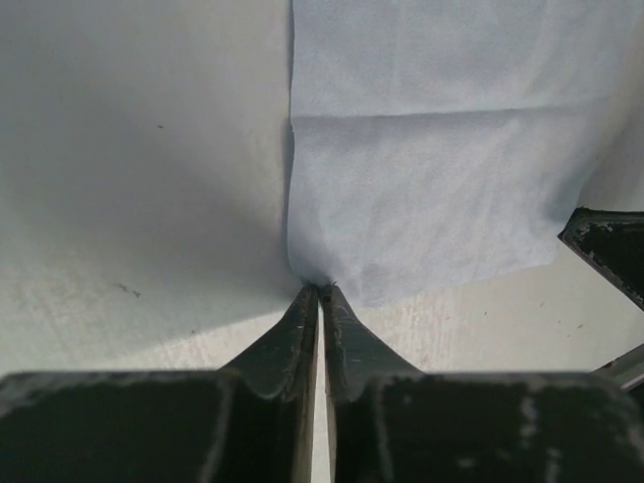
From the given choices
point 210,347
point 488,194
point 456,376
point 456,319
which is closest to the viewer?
point 456,376

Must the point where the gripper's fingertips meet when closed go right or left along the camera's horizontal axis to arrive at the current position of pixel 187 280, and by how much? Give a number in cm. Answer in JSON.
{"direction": "left", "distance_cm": 4.0}

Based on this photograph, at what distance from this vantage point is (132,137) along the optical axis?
0.348 ft

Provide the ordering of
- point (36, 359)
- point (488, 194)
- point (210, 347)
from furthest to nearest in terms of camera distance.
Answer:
point (488, 194)
point (210, 347)
point (36, 359)

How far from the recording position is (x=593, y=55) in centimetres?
16.2

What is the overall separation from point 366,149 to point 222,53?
0.170 feet

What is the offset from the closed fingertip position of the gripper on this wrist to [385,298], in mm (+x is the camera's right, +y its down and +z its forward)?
(26, 4, 21)

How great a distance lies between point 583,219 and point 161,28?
0.578ft

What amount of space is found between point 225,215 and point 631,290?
16.3 cm

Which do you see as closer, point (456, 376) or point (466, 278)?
point (456, 376)

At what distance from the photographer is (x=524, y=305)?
0.218 m

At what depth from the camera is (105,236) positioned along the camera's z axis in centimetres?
11.4

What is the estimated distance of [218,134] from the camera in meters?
0.115

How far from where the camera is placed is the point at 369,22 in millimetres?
119

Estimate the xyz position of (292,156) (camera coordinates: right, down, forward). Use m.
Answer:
(-0.009, -0.025, 0.127)

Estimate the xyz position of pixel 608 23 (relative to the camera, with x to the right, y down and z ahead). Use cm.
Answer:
(10.6, -8.0, 15.8)

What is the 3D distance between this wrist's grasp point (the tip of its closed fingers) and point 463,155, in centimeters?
7.2

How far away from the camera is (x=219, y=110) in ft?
0.369

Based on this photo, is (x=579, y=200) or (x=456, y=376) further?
(x=579, y=200)

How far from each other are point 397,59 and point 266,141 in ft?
0.153

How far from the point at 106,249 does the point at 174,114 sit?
40mm

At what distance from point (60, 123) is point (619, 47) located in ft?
0.635

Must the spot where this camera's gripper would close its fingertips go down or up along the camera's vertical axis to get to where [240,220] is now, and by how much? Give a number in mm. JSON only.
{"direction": "up", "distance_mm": 24}

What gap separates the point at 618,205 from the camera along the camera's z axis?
8.45 inches

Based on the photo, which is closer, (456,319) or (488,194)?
(488,194)

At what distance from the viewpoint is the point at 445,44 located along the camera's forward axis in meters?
0.132

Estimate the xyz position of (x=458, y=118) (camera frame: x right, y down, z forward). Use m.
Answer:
(0.046, -0.042, 0.147)
